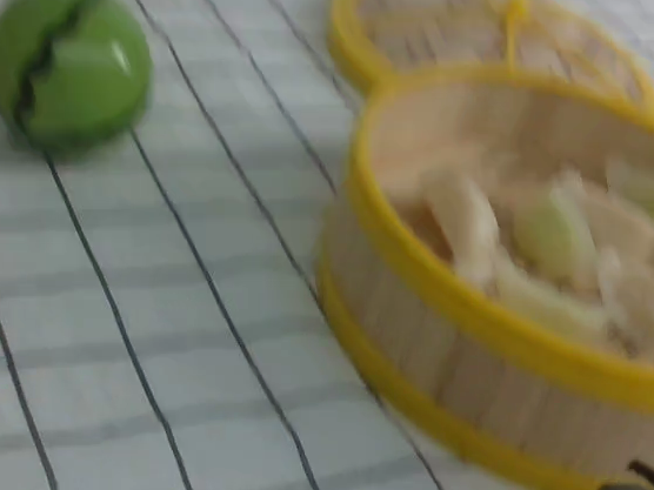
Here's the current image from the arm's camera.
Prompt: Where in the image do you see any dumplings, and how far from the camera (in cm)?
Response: (551, 234), 51.5 cm

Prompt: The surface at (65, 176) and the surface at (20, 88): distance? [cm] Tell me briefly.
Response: A string stretched from the surface at (65, 176) to the surface at (20, 88) would measure 5.5 cm.

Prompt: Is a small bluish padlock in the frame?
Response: no

